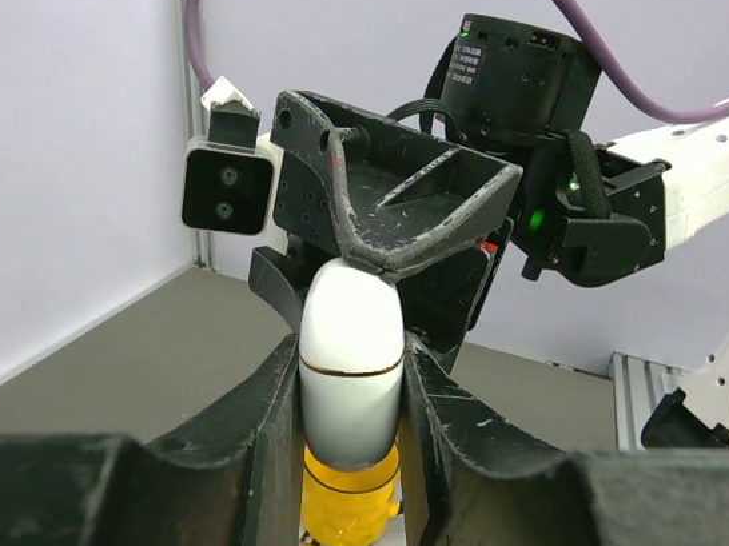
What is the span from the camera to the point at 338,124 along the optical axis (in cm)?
20.4

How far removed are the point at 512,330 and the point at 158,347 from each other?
21.16 inches

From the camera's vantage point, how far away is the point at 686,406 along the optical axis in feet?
1.481

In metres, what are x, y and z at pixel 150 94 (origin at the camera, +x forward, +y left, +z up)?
(0.790, 0.330, 0.275)

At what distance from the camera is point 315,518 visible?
17.97 inches

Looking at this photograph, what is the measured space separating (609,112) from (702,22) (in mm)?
128

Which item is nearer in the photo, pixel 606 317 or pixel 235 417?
pixel 235 417

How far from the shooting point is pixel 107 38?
2.280ft

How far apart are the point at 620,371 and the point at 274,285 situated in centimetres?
67.0

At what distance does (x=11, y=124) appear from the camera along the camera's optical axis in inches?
23.52

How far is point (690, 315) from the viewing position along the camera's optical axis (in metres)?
0.733

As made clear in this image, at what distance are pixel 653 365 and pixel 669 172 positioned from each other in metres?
0.580

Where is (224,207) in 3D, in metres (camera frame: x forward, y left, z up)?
(0.256, 0.069, 0.032)

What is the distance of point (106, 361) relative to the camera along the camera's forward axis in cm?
67.8

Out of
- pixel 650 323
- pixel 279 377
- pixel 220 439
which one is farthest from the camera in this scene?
pixel 650 323

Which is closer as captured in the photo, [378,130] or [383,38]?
[378,130]

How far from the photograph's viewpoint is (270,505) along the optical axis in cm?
7.1

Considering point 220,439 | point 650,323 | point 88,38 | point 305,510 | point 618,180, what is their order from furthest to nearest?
point 650,323
point 88,38
point 305,510
point 618,180
point 220,439

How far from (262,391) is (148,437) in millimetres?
542

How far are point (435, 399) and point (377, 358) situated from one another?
0.020 m

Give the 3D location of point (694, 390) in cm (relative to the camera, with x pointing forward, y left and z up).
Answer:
(44.7, -28.1, -10.0)

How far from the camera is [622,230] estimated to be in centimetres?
27.5

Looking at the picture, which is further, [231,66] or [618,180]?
[231,66]
